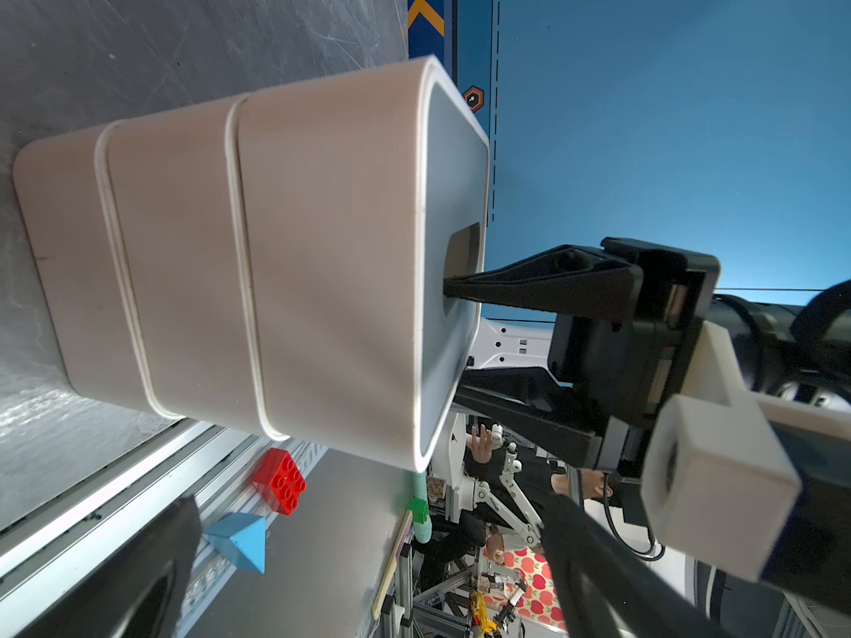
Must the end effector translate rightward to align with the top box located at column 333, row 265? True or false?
False.
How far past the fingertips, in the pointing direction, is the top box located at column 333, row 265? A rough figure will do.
Projected onto the approach axis, the distance from the fingertips to the top box located at column 333, row 265 comes to 4 cm.
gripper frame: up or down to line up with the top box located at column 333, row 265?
For pointing at the top box located at column 333, row 265, the required vertical shift in the gripper frame is up.
